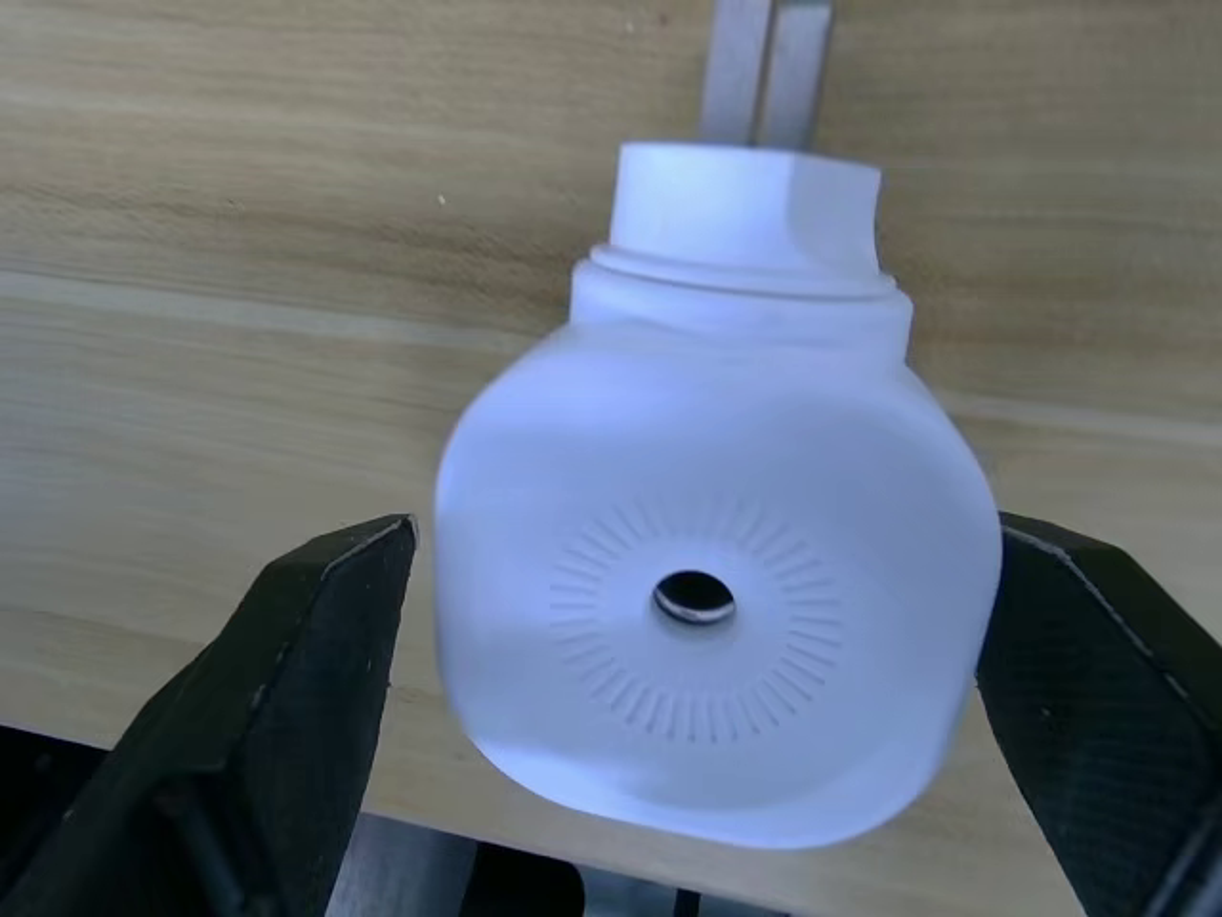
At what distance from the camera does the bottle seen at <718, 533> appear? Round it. About 7 cm
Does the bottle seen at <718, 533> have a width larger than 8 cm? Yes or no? No
